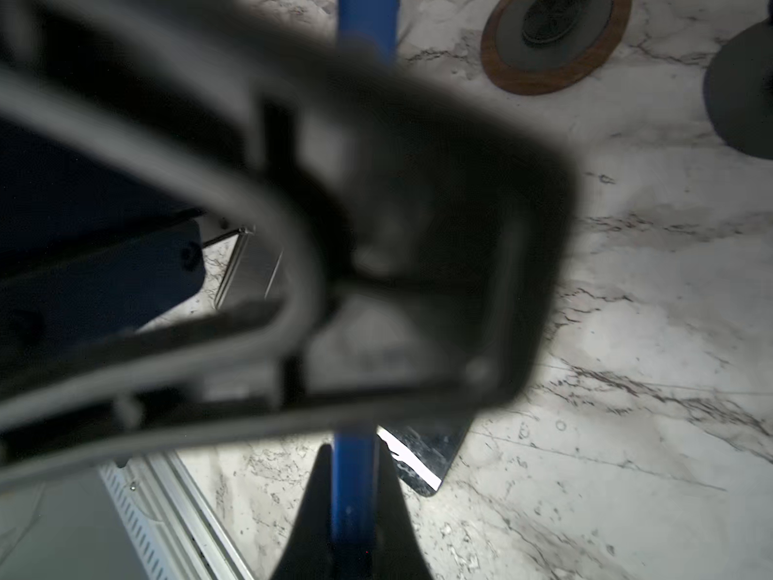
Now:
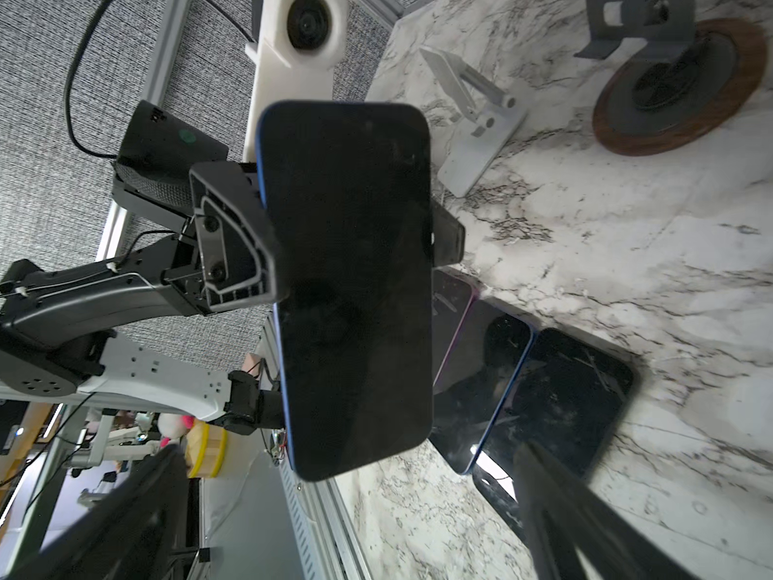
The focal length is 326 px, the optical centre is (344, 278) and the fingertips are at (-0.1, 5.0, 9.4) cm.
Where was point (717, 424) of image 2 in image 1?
[575, 353]
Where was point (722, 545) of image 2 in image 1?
[575, 452]
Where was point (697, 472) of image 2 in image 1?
[560, 396]
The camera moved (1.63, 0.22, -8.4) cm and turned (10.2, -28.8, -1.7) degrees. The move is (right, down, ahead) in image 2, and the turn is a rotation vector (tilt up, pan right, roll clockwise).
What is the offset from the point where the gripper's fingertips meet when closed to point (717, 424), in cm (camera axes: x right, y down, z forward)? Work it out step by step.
Match in image 1: (575, 353)
Lens distortion: small
Without the rotation = (575, 353) rotated by (-10.2, 28.8, 1.7) degrees = (1074, 543)
Shift in x = 1074 - 717 = 357 px
Pixels from centre = 1074 - 344 = 730 px
Depth = (focal length × move right - pixels from centre × move ahead) / shift = (326 × 1.63 - 730 × (-8.4)) / 357 = (531.38 - (-6132)) / 357 = 6663.38 / 357 = 18.7 cm
Right of the camera ≈ 21.5 cm
Down from the camera ≈ 7.9 cm
Offset = (right, down, depth) - fingertips = (21.5, 7.9, 18.7) - (-0.1, 5.0, 9.4) = (21.6, 2.9, 9.3) cm
Between the fingers? no
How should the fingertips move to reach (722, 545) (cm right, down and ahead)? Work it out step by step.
Match in image 1: (575, 452)
Lens distortion: small
Without the rotation = (575, 452) rotated by (-10.2, 28.8, 1.7) degrees = (1141, 798)
Shift in x = 1141 - 722 = 419 px
Pixels from centre = 1141 - 344 = 797 px
Depth = (focal length × move right - pixels from centre × move ahead) / shift = (326 × 1.63 - 797 × (-8.4)) / 419 = (531.38 - (-6694.8)) / 419 = 7226.18 / 419 = 17.2 cm
Right of the camera ≈ 20.0 cm
Down from the camera ≈ 13.2 cm
Offset = (right, down, depth) - fingertips = (20.0, 13.2, 17.2) - (-0.1, 5.0, 9.4) = (20.1, 8.2, 7.8) cm
Between the fingers? no
